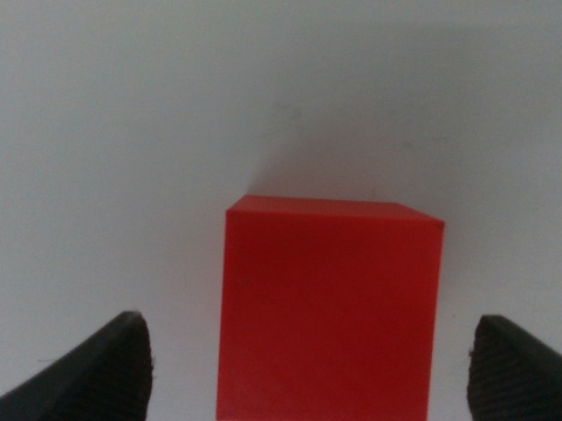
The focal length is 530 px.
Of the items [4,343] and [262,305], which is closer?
[262,305]

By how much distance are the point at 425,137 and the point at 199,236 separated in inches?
3.13

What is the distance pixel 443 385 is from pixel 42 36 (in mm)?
172

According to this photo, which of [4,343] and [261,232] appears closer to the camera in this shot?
[261,232]

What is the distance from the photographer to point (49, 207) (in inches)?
6.79

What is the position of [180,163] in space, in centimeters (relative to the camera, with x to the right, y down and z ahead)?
(-3.2, -1.5, 16.9)

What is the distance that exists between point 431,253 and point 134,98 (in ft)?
0.34

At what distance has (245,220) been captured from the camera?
0.409ft

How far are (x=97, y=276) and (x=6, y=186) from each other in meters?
0.04

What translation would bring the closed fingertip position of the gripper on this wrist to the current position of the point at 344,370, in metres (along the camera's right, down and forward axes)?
(0.009, 0.007, 0.010)

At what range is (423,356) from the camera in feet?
0.42

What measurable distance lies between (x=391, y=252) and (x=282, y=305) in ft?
0.10

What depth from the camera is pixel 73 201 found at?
172mm

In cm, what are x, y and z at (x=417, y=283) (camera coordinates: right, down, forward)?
(3.3, 1.8, 12.7)

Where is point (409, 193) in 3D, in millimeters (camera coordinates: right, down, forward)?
(41, -5, 171)

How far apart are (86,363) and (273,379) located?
0.05 metres

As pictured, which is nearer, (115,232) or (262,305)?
(262,305)

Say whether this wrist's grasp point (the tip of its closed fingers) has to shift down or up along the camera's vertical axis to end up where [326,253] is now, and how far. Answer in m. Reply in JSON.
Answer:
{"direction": "up", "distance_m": 0.021}

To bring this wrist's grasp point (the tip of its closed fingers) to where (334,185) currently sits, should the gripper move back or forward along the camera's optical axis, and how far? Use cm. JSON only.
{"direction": "forward", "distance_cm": 5.0}

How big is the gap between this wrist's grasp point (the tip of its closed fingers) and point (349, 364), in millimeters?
15

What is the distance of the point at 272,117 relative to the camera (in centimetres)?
16.8

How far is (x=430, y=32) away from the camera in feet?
0.55

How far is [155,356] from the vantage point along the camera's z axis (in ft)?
0.59

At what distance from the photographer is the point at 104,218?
17.2cm

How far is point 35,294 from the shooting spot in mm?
176
